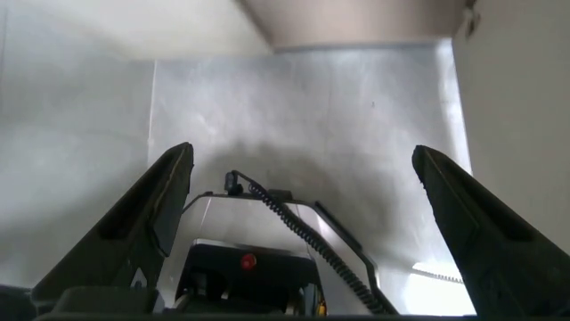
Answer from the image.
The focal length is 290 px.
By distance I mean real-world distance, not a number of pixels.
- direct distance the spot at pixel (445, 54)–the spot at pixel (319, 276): 23.9 inches
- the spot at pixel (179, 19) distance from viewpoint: 22.8 inches
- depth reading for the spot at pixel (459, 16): 23.1 inches
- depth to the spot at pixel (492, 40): 17.3 inches
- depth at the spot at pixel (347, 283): 19.8 inches
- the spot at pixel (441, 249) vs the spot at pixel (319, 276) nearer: The spot at pixel (319, 276)
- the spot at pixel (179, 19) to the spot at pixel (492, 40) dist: 21.6 inches
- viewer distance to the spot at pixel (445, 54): 28.2 inches
